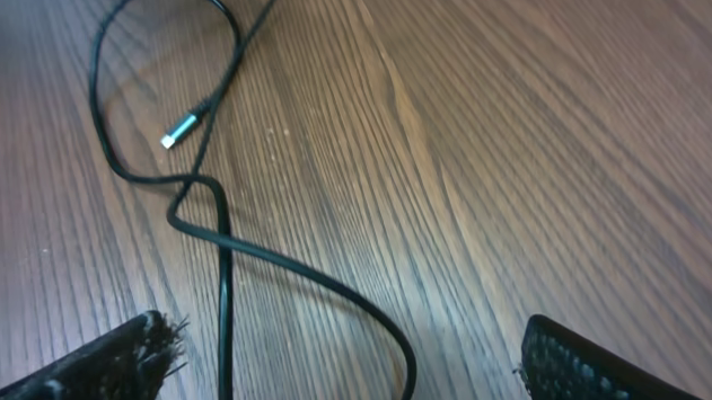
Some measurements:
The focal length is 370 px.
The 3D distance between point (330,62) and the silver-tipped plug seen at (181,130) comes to 111 millimetres.
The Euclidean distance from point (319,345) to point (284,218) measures 74 millimetres.
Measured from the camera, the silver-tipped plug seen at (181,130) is 237 millimetres away.
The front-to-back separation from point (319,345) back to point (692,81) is 46 millimetres.
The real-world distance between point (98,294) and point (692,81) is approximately 389 millimetres.
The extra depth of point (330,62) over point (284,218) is 40 millimetres.
